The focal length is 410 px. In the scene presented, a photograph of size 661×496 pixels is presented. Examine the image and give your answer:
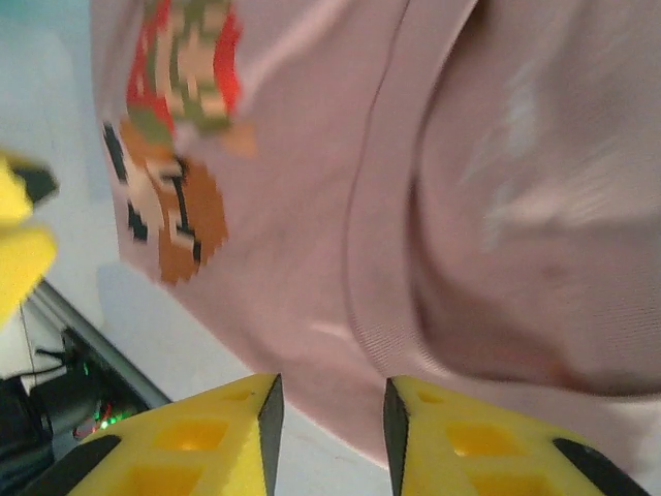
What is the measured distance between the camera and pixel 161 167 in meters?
0.240

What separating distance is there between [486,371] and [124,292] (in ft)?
1.117

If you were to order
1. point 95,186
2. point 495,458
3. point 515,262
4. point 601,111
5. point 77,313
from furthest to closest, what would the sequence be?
point 77,313 > point 95,186 > point 515,262 > point 601,111 > point 495,458

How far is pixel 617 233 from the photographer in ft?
0.393

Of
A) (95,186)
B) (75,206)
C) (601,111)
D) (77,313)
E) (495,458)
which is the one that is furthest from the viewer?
(77,313)

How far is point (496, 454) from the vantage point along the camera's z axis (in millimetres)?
67

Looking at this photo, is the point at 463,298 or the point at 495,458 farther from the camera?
the point at 463,298

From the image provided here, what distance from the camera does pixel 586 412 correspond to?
0.128 metres

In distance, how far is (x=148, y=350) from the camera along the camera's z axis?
0.374 m

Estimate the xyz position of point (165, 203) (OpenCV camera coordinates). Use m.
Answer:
(-0.103, -0.029, 0.257)

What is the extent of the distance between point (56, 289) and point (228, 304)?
0.422 meters

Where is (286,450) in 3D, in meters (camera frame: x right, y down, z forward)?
(-0.027, 0.132, 0.265)

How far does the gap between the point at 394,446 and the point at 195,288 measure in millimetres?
195

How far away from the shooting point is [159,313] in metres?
0.337

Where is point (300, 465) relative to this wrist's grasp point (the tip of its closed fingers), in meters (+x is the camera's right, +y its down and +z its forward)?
(-0.020, 0.105, 0.164)

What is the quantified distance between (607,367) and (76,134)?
1.353ft

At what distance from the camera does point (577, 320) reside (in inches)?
5.13

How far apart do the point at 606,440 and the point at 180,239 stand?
0.766ft

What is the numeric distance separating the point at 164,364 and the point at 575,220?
0.340 metres

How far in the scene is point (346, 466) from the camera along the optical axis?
0.750 feet

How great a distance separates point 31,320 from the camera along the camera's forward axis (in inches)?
25.37

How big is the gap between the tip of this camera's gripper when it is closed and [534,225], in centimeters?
8.1

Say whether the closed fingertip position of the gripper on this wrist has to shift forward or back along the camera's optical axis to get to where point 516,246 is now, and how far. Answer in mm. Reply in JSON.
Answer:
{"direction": "forward", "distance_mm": 36}

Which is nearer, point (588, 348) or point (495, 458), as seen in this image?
point (495, 458)

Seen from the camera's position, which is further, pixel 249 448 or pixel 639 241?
pixel 639 241

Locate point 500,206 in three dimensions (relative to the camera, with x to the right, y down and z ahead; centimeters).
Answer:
(5.4, -1.3, 12.7)

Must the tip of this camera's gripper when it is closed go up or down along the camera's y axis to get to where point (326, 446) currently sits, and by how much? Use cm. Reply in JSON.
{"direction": "down", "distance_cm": 8.3}
